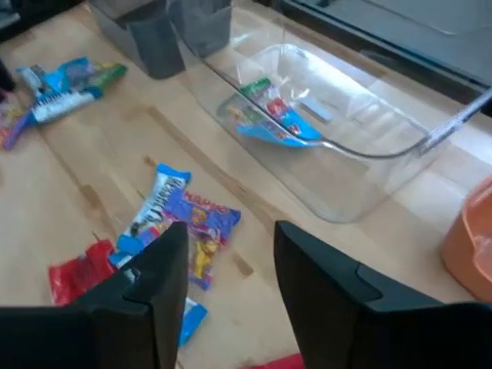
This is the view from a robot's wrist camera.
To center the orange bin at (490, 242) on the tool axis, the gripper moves 20.0 centimetres right and 7.4 centimetres down.
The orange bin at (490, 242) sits 24.5 centimetres from the gripper's fingertips.
